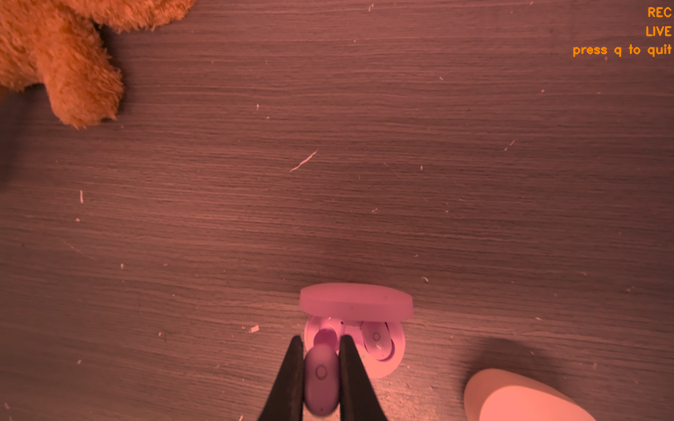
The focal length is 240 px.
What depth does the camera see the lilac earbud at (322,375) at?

roughly 70 millimetres

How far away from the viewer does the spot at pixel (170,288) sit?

roughly 177 millimetres

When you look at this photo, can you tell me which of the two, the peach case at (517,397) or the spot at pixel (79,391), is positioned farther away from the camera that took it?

the spot at pixel (79,391)

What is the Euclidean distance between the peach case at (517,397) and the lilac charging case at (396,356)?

roughly 62 millimetres

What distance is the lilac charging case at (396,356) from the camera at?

roughly 131 millimetres

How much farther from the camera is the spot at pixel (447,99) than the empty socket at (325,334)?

roughly 46 millimetres

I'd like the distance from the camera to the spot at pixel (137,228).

roughly 186 millimetres

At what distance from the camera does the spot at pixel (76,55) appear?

roughly 172 millimetres

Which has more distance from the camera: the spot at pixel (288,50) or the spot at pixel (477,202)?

the spot at pixel (288,50)

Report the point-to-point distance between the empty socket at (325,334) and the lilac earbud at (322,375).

roughly 55 millimetres

